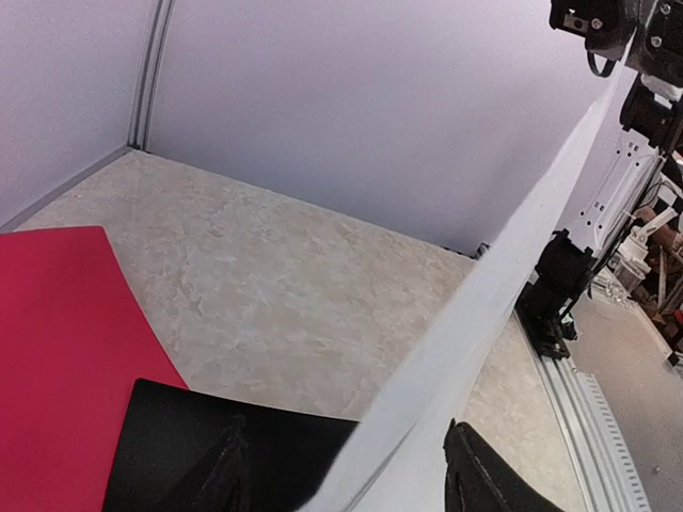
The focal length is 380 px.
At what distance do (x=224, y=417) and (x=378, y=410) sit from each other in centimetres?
14.1

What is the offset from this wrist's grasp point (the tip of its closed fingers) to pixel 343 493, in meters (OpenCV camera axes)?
(-0.001, 0.123, 0.146)

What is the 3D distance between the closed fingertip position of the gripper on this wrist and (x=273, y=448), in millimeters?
187

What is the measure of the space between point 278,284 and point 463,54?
486 mm

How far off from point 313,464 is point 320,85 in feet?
1.888

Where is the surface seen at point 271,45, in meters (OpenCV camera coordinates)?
(-0.122, -0.365, 0.573)

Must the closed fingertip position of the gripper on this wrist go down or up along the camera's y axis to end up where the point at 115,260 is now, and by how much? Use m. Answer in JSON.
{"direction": "up", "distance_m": 0.047}

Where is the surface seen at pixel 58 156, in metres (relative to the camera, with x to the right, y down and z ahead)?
(-0.415, -0.147, 0.428)

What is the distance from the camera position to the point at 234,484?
7.6 cm

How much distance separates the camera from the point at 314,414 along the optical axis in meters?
0.306

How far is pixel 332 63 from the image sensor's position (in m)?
0.585

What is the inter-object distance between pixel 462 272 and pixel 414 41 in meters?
0.403

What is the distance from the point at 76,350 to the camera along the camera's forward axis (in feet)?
0.792

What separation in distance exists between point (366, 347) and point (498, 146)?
467 mm

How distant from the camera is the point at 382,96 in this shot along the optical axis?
2.005 ft

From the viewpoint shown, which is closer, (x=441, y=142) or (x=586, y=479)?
(x=586, y=479)

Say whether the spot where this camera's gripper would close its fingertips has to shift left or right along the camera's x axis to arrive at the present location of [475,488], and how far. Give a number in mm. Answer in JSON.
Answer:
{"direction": "right", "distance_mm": 27}

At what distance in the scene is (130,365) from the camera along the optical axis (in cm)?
25.8

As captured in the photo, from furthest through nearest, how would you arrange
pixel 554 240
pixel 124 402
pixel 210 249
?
pixel 554 240 > pixel 210 249 > pixel 124 402

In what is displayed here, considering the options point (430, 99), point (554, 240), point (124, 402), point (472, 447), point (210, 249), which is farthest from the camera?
point (430, 99)

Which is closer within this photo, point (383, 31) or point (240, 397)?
point (240, 397)

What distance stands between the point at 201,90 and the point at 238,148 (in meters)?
0.136

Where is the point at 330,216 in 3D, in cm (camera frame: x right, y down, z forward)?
(-2.0, -6.8, 62.7)

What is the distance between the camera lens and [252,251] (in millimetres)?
472

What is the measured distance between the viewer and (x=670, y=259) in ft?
9.084

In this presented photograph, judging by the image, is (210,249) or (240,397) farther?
(210,249)

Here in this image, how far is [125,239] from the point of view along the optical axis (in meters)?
0.402
